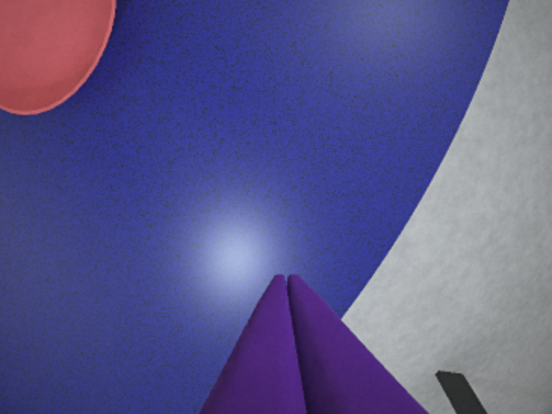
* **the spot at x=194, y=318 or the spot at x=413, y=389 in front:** the spot at x=194, y=318
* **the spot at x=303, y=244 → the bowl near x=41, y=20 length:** 32.8 cm
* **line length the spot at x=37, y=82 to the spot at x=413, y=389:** 222.3 cm
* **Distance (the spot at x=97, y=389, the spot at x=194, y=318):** 23.2 cm
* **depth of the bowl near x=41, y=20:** 20.6 cm
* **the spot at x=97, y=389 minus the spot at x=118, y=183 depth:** 10.7 cm
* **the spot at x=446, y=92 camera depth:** 26.8 cm
